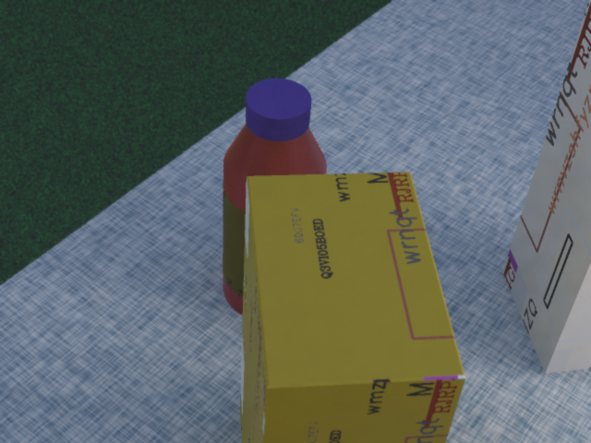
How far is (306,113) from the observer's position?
0.436 metres

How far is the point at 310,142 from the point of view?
0.454 m

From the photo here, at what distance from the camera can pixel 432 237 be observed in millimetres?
568

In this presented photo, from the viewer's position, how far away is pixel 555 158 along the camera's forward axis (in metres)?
0.469

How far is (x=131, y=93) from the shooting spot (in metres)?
2.030

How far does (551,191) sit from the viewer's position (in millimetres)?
476

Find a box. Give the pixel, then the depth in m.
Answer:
(343, 315), 0.318 m

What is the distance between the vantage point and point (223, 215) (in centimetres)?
48.6

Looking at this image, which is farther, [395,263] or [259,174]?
[259,174]

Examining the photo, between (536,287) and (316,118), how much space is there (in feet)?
0.663

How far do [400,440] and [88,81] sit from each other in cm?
182.5

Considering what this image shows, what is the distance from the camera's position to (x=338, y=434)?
320 millimetres

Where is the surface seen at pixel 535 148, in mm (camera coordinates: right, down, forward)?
(156, -48, 630)

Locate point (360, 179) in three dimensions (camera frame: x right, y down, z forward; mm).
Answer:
(25, -16, 364)

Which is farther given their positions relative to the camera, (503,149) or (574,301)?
(503,149)

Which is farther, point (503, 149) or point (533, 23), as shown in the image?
point (533, 23)

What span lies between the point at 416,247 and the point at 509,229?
25.0cm

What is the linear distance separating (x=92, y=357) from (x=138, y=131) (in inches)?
58.62
